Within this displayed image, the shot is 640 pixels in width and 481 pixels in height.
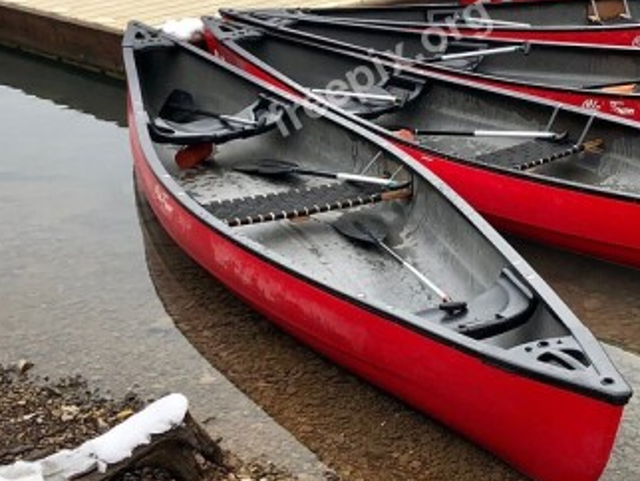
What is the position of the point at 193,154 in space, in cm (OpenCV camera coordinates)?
(-91, -64, 830)

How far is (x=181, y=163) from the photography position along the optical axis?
831 cm

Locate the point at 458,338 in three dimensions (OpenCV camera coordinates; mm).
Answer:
(594, 418, 4822)

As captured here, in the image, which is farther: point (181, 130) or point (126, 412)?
point (181, 130)

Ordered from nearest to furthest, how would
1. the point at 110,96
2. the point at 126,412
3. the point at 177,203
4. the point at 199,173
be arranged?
the point at 126,412
the point at 177,203
the point at 199,173
the point at 110,96

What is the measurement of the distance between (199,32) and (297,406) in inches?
225

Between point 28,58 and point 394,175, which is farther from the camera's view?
point 28,58

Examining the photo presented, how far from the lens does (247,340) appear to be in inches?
262

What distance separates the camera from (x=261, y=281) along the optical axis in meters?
6.16

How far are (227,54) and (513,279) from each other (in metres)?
5.58

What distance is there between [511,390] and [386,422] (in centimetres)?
111

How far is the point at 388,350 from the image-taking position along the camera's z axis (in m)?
5.29

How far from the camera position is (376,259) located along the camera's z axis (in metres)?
6.68

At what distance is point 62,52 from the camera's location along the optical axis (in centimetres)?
1213

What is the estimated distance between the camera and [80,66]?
39.5 ft

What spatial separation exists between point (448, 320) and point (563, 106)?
318 cm

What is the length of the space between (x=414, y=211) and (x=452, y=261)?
62cm

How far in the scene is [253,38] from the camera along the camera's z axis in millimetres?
10345

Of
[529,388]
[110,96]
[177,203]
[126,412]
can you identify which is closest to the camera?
[529,388]

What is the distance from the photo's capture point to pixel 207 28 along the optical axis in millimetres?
10590

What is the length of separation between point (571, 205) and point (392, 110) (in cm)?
228

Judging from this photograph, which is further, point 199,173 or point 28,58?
point 28,58

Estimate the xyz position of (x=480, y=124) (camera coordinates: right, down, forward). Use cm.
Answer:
(122, -89, 847)
